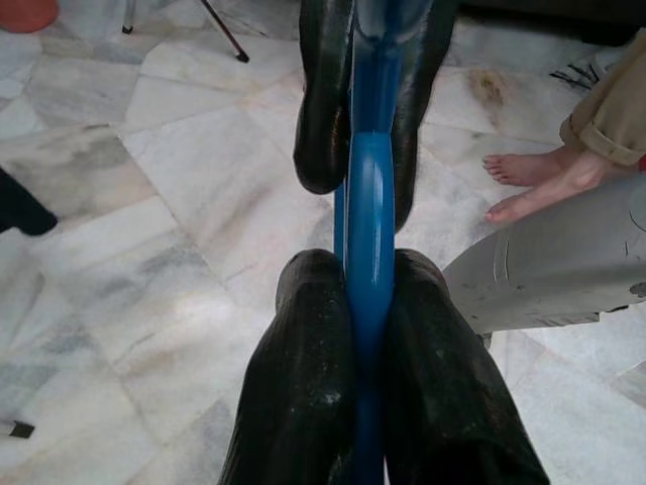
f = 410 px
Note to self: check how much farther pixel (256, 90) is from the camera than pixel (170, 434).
around 40.2cm
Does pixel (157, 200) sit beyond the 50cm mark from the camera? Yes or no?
yes
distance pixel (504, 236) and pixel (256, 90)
around 102.1cm
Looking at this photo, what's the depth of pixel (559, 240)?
around 26.9cm
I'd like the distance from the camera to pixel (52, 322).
around 86.3cm
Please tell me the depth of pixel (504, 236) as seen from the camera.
around 30.7cm
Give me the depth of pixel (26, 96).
around 114.8cm
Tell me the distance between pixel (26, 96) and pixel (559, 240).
around 139.7cm
